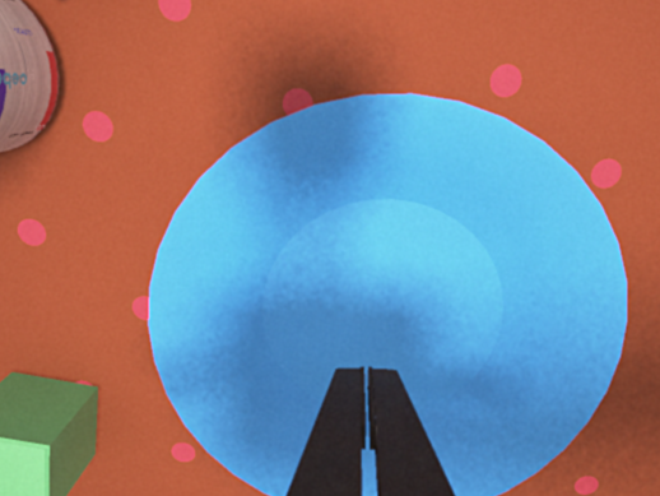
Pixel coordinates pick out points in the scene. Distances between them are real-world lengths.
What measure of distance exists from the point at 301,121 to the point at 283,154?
0.040 feet

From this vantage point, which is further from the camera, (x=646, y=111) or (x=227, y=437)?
(x=227, y=437)

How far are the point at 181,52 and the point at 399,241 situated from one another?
0.305 feet

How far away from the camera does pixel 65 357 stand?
0.612 feet

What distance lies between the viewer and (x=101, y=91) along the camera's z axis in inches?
6.00

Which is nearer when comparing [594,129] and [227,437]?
[594,129]

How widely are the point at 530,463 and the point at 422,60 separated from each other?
5.72 inches

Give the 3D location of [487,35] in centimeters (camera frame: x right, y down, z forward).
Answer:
(4.9, -6.6, 14.2)

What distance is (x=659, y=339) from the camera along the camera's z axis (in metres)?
0.174

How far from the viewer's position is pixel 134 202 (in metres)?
0.164

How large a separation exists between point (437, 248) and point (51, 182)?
0.441 ft

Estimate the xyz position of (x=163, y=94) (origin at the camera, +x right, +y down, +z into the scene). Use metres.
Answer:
(-0.053, -0.049, 0.152)

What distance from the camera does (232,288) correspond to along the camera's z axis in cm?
16.4

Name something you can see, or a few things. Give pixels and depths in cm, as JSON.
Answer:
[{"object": "plate", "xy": [390, 281], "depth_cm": 16.6}, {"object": "block", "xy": [22, 446], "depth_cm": 15.9}]

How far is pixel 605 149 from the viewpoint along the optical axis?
0.152 meters

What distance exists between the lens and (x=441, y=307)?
16.9cm

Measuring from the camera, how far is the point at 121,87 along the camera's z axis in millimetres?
152
